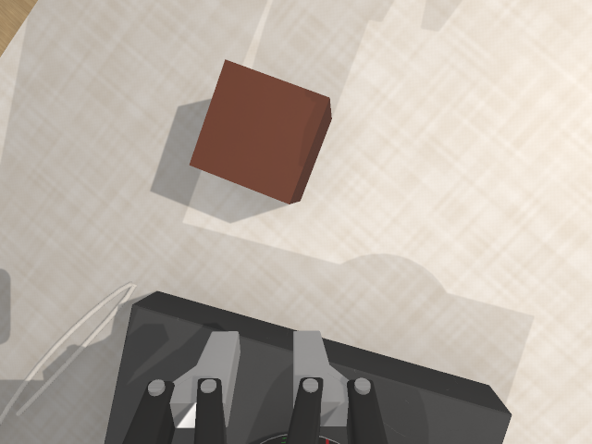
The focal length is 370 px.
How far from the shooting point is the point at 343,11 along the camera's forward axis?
21.1 centimetres

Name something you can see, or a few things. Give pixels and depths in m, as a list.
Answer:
- cube (262, 132): 0.171 m

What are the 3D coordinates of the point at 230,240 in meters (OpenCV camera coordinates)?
(-0.040, 0.012, 0.230)

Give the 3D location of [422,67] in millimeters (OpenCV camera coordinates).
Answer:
(70, -86, 209)

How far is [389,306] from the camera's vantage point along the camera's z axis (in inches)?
8.74

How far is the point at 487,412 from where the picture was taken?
190 millimetres

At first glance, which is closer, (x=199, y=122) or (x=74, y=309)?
(x=199, y=122)

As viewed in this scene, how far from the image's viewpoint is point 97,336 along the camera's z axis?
0.805 feet

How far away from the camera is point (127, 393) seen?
8.36 inches

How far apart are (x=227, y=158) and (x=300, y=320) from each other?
0.111 metres

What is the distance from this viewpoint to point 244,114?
17.1cm

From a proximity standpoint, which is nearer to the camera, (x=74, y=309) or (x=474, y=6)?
(x=474, y=6)

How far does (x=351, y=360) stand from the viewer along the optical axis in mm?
207

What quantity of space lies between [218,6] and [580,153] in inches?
8.61

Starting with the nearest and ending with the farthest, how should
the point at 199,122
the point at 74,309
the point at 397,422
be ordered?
the point at 397,422 → the point at 199,122 → the point at 74,309

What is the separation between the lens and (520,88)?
20.4 centimetres

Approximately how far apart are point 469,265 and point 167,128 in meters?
0.196

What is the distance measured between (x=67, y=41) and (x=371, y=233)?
8.64 inches
